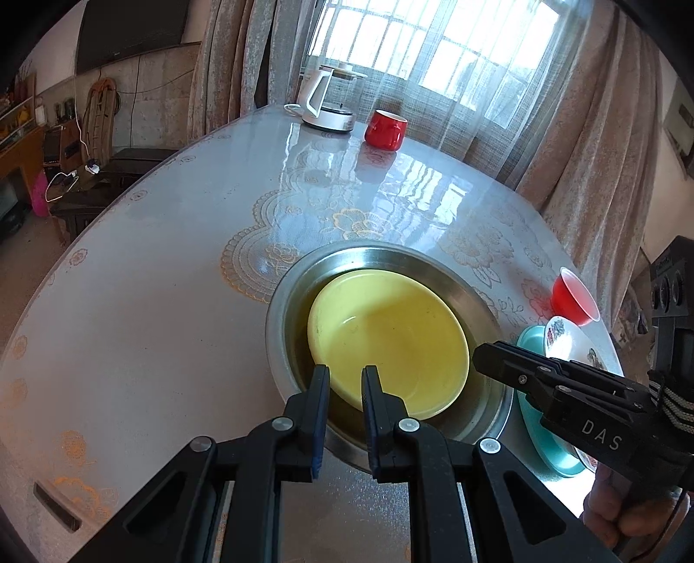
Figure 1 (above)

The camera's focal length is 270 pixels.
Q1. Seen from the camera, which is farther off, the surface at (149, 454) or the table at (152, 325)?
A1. My answer is the table at (152, 325).

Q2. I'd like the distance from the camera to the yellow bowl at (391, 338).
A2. About 0.216 meters.

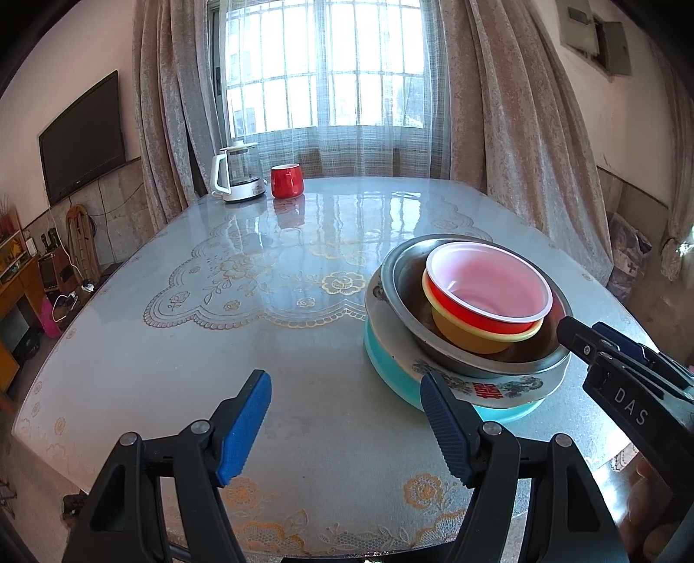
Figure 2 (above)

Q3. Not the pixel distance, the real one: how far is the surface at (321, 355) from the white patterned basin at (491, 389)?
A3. Approximately 0.152 meters.

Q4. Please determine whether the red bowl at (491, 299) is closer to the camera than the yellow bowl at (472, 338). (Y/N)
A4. N

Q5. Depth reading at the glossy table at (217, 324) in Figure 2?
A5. Roughly 0.282 meters from the viewpoint.

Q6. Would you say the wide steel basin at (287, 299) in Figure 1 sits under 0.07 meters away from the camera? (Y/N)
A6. N

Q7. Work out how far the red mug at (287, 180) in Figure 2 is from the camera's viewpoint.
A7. That's 0.636 meters.

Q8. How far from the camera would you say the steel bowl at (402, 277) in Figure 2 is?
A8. I'd say 0.224 meters.

